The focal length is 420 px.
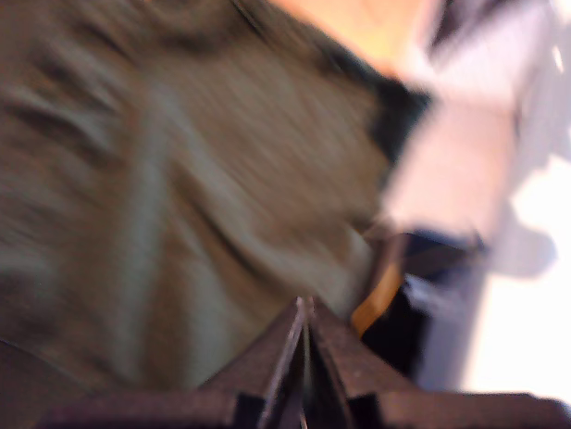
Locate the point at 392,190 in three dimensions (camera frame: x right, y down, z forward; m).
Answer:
(0.061, -0.014, 0.237)

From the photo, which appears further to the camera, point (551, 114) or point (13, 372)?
point (551, 114)

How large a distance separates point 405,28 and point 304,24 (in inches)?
2.69

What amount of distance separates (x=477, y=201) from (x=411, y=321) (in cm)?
8.0

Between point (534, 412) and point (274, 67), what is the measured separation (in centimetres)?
25.2

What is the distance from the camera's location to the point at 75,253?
0.729 feet

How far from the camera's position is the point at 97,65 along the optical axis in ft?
0.89

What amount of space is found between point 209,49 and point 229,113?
5.2 centimetres

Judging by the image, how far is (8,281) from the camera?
21.8 cm

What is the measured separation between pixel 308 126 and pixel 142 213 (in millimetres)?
108

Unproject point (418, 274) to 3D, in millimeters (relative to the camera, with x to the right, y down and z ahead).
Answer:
(71, 32, 220)

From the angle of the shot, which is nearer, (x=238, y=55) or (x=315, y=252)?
(x=315, y=252)

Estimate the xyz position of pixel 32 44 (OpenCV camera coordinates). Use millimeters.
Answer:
(-163, -110, 278)

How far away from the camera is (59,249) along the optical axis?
22.3cm

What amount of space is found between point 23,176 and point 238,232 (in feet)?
0.41

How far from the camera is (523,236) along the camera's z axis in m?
0.22

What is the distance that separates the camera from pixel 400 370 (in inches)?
8.01

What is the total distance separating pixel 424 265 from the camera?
0.22 metres

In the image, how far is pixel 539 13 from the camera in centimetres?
28.7

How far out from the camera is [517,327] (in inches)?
7.86
